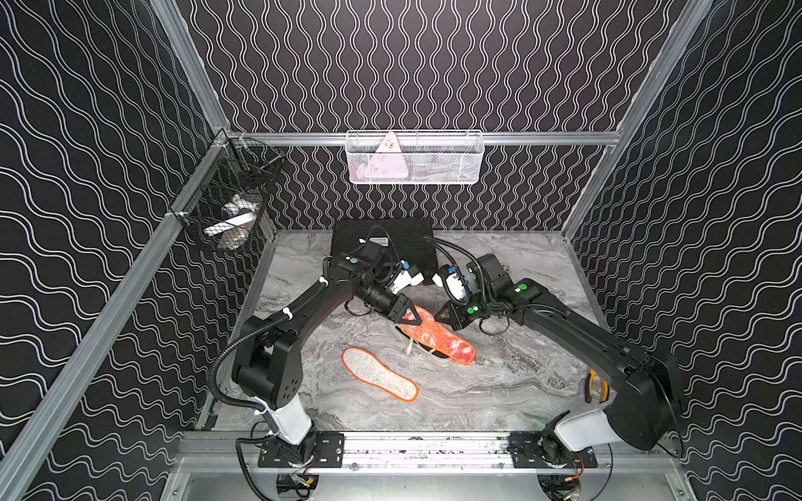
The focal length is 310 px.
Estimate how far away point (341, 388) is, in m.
0.857
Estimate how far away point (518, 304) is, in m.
0.564
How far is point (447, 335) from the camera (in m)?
0.792
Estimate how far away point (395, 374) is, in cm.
87.3
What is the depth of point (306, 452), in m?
0.663
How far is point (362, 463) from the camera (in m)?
0.749
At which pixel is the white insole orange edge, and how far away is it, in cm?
(364, 364), 89.1 cm
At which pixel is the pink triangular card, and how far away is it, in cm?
(395, 166), 88.9 cm
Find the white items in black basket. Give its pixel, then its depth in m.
(238, 216), 0.764 m
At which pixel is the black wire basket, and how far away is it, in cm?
(222, 208), 85.4 cm
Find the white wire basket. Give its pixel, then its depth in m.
(387, 156), 0.941 m
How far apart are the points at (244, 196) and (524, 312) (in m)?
0.823
